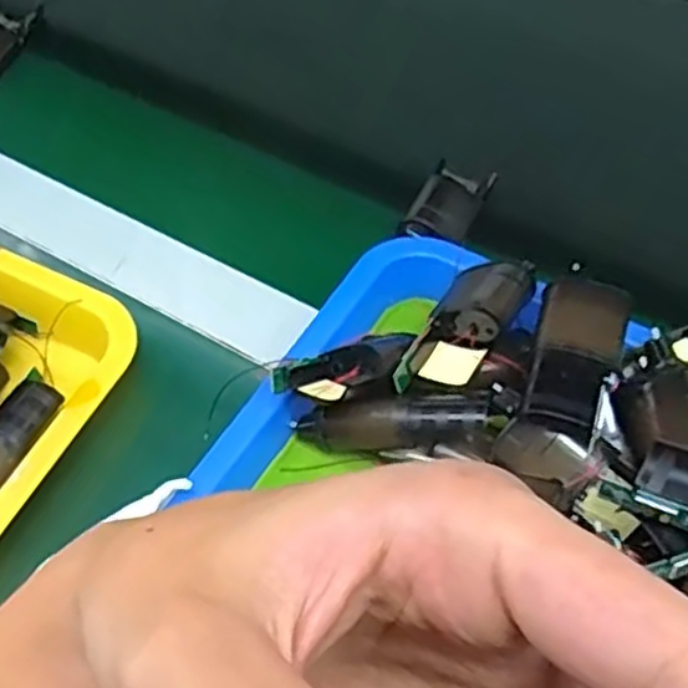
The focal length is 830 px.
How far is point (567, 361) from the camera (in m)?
0.355
